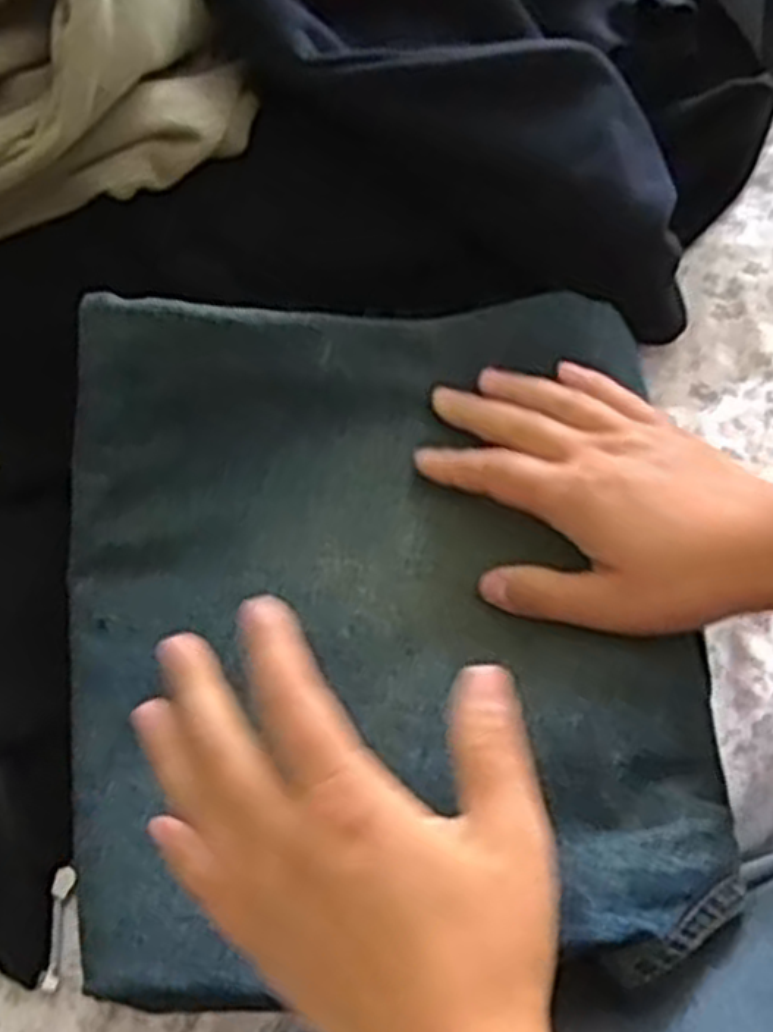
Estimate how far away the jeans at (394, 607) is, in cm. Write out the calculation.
Endpoints: (269, 309), (269, 1008)
Physical span ≈ 27.0 cm
Span in pixels = 1008 − 309 = 699 px
Focal length ≈ 1080 px
Depth = focal length × physical span ÷ span in pixels = 1080 × 27.0 ÷ 699 = 41.7 cm
